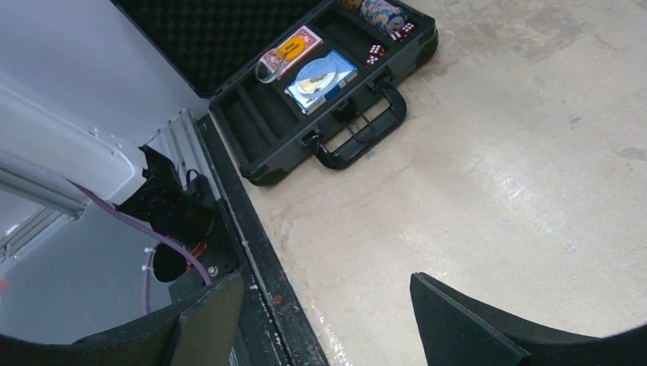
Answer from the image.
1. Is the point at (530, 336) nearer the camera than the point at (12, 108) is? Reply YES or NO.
YES
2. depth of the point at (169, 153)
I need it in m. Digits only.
0.669
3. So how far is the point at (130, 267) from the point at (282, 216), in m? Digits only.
0.287
